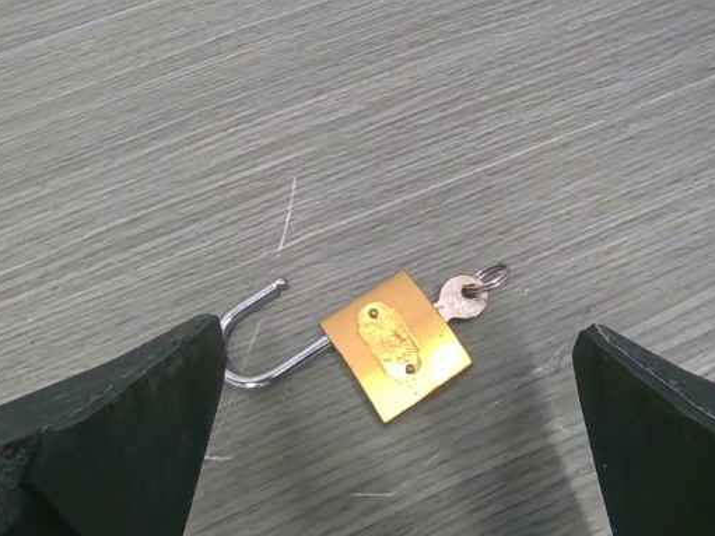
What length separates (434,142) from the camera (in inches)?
8.50

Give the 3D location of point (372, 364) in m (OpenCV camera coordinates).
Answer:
(0.005, 0.028, 0.175)

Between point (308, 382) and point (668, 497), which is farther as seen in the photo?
point (308, 382)

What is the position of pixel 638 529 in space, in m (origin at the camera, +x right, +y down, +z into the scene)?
(0.051, 0.048, 0.105)

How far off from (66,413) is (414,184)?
0.143m

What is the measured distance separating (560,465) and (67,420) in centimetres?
13.1

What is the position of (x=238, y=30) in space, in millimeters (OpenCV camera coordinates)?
(-47, -95, 246)

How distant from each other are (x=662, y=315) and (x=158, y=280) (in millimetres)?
163

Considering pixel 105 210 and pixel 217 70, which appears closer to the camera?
pixel 105 210

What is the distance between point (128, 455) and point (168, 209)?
12.5cm

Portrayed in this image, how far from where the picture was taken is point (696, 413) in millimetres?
85

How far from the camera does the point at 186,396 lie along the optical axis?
0.434 feet

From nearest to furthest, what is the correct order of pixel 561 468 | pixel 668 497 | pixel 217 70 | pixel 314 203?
pixel 668 497 < pixel 561 468 < pixel 314 203 < pixel 217 70

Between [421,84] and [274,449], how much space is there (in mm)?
139

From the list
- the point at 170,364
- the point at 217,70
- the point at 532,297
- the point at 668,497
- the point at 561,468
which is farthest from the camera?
the point at 217,70

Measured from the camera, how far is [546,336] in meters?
0.183

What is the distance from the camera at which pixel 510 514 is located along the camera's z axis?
0.540 feet

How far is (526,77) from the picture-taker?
0.732 ft

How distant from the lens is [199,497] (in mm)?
177

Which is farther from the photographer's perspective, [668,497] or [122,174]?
[122,174]

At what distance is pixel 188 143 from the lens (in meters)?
0.226

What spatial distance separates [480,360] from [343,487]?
55 mm

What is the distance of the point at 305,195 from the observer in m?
0.212
